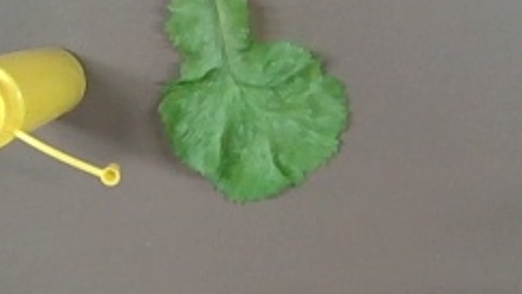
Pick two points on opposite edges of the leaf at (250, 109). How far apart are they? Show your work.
True span: about 14.5 cm
Endpoints: (167, 11), (306, 174)
Apparent span = sqrt((306 - 167)^2 + (174 - 11)^2) = 214 px
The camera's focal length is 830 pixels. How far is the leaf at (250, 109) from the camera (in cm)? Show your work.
Distance = focal length * true span / apparent span = 830 * 14.5 / 214 = 56.2 cm
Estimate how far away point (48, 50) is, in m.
0.54
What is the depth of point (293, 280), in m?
0.59
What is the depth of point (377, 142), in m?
0.57
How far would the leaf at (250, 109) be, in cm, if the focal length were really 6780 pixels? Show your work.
Distance = focal length * true span / apparent span = 6780 * 14.5 / 214 = 459.4 cm
